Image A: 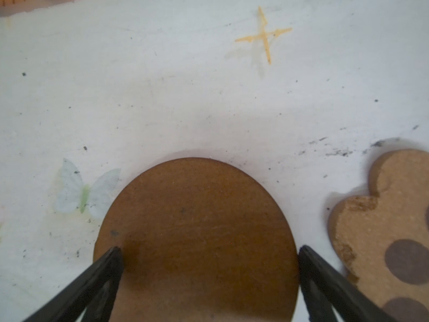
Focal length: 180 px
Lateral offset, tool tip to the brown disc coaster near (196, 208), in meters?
left: 0.006m

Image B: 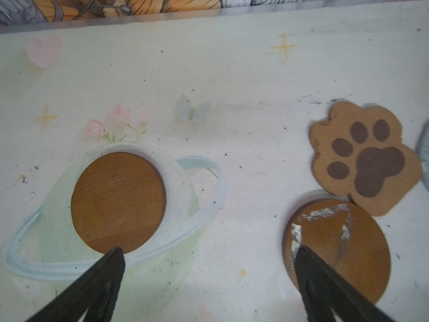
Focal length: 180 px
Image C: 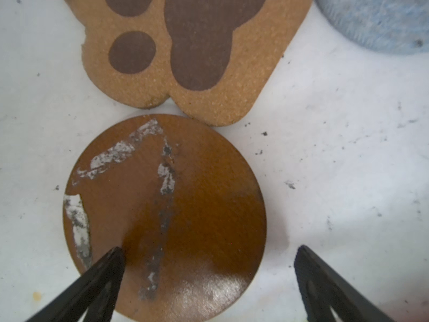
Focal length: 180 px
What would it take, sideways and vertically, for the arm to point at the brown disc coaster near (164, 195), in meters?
left: 0.023m, up: 0.028m

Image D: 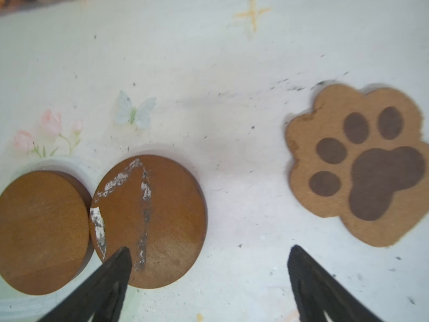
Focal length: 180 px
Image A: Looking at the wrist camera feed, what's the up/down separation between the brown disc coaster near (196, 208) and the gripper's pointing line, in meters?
up: 0.024m

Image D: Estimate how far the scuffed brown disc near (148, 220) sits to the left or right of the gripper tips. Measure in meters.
left: 0.053m

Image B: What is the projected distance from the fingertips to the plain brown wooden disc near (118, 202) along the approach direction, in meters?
0.104m

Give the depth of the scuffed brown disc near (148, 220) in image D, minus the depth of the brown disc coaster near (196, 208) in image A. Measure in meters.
0.070m

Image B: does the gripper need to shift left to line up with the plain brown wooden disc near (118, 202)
yes

